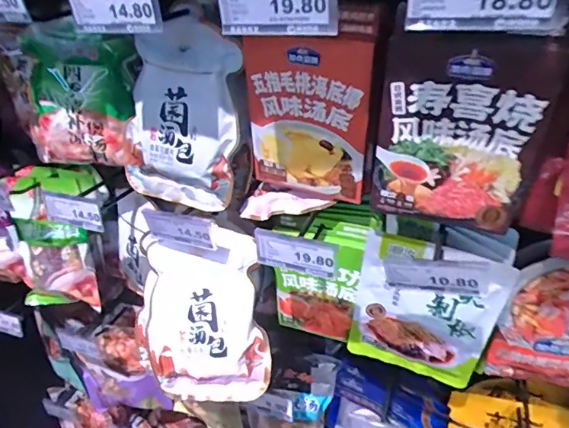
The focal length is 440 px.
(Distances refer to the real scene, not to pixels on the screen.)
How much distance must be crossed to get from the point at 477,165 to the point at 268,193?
0.27 m

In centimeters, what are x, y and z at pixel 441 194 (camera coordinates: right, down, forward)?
(15.8, -2.0, 45.0)

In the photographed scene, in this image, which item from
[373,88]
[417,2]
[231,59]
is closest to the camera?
[417,2]

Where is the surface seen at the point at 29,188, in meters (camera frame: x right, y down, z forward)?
(-0.428, -0.042, 0.735)

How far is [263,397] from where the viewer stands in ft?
2.24

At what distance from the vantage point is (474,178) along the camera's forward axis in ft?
1.40

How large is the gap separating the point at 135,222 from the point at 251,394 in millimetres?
344

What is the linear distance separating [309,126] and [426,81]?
13.8 cm

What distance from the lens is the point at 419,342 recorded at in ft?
1.98

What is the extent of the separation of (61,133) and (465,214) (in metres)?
0.52

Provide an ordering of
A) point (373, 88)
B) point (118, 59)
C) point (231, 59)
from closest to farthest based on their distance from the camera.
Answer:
point (373, 88), point (231, 59), point (118, 59)

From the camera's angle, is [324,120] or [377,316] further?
[377,316]

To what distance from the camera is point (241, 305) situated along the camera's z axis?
1.858 feet

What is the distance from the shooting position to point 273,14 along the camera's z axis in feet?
1.17

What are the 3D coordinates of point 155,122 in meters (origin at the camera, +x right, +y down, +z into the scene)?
(-0.164, -0.116, 0.557)

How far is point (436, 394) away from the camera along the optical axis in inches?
28.31

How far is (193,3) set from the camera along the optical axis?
50.3 centimetres

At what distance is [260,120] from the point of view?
0.51 m

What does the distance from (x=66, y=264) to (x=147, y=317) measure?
0.770 feet

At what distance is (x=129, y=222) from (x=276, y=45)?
43.5 cm

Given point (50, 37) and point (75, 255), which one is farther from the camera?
point (75, 255)

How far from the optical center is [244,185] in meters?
0.58

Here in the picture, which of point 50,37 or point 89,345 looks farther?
point 89,345
